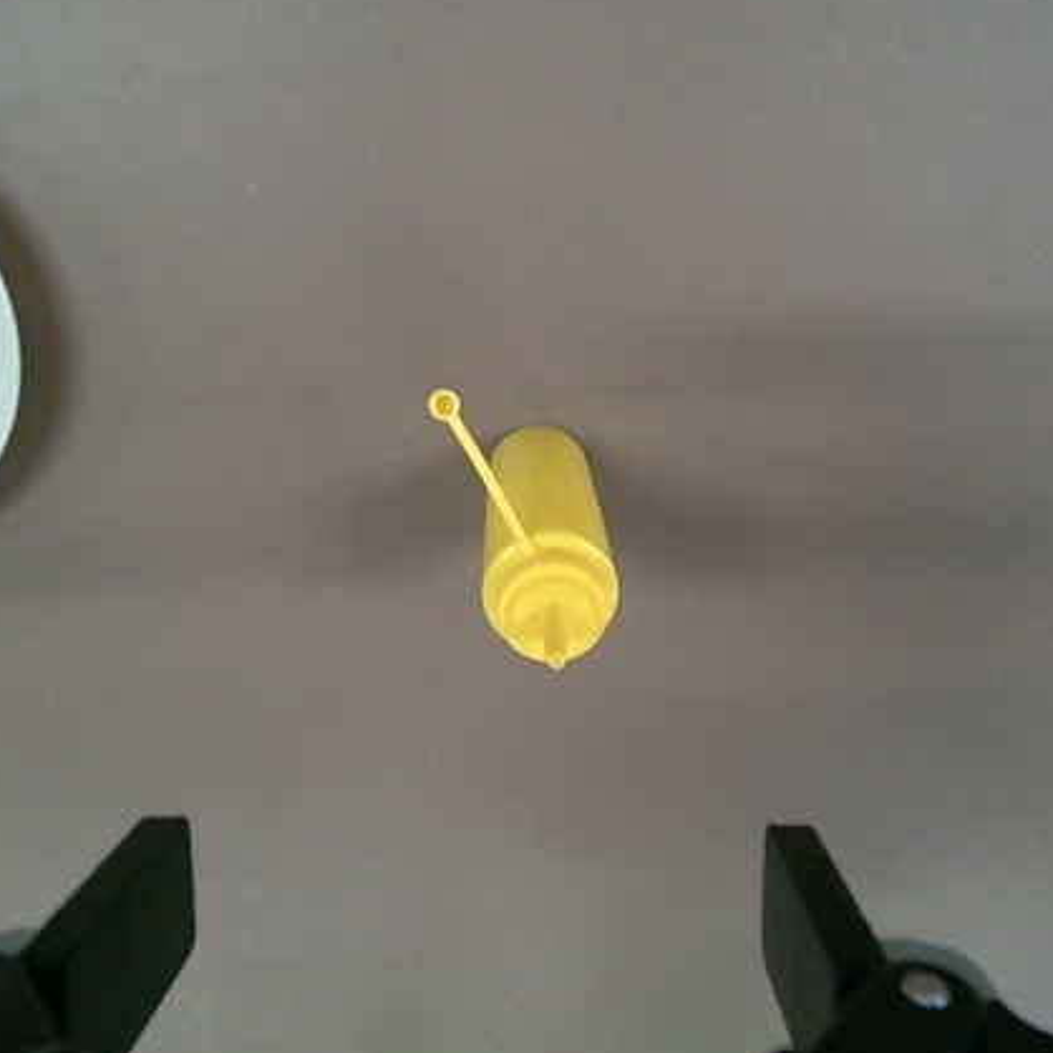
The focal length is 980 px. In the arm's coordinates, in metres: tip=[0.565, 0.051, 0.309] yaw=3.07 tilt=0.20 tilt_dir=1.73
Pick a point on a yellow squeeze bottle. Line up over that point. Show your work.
Yellow squeeze bottle: pixel (547, 550)
Going straight down, the gripper lands at: (489, 418)
Gap right in the picture ~ 0.020 m
Gap up in the picture ~ -0.014 m
Picture right, in the arm's axes = (cos(yaw), sin(yaw)) = (cos(3.07), sin(3.07)) = (-0.997, 0.072)
Picture up, in the arm's axes = (-sin(yaw), cos(yaw)) = (-0.072, -0.997)
Move = gap right * picture right + gap up * picture up = 0.020 * (-0.997, 0.072) + (-0.014) * (-0.072, -0.997) = (-0.019, 0.015) m
New position = tip + move = (0.565, 0.051) + (-0.019, 0.015) = (0.546, 0.066) m
Distance to move = sqrt((-0.019)**2 + 0.015**2) = 0.024 m
Lined up to begin with (within 0.02 m)? 0.024 >= 0.02, so no
